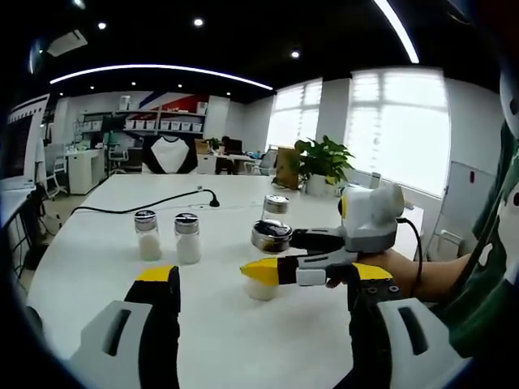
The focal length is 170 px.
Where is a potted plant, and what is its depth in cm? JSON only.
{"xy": [323, 161], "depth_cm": 90.7}
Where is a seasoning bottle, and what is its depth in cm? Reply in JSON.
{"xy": [147, 227], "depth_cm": 23.7}
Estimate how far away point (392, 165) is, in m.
1.815
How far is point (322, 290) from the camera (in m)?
0.258
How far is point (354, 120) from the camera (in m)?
2.271
